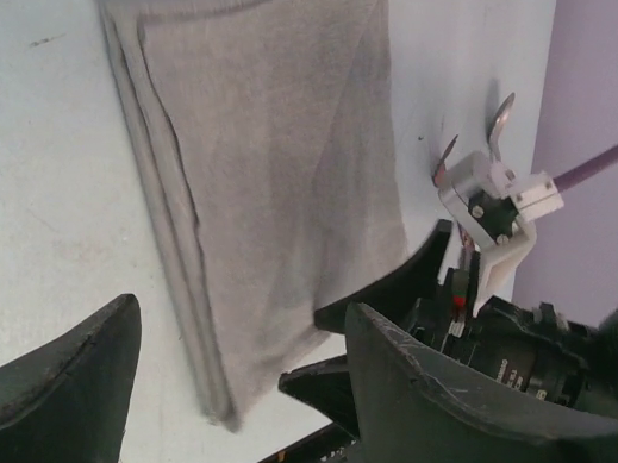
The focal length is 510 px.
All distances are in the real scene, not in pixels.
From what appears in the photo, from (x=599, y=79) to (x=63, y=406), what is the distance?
2.805ft

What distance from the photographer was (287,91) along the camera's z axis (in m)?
0.336

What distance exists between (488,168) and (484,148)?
15.19 inches

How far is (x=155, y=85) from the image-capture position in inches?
10.01

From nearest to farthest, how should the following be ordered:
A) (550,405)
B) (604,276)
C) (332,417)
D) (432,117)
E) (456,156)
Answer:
(550,405) → (332,417) → (432,117) → (456,156) → (604,276)

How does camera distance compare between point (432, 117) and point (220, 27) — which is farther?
point (432, 117)

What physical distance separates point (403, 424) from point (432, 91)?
45.0 centimetres

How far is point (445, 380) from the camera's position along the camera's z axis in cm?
9.0

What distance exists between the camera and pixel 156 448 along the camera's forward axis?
11.29 inches

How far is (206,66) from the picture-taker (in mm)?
279

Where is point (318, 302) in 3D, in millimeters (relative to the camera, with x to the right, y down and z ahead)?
(6, 56, 400)

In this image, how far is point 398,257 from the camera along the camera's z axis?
0.496 m

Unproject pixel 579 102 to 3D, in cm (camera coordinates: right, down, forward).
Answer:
(38.2, -18.3, 78.7)

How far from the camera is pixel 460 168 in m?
0.286

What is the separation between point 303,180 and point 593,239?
591 millimetres

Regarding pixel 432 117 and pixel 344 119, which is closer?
pixel 344 119

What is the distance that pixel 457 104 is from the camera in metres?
0.552

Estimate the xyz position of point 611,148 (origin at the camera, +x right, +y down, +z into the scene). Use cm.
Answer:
(41.5, -11.4, 76.6)

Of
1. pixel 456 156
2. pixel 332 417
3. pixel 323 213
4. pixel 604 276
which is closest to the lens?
pixel 332 417

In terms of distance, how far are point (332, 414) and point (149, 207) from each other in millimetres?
170

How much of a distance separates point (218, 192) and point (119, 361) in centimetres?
18.8

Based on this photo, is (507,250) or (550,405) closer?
(550,405)

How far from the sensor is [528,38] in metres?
0.692
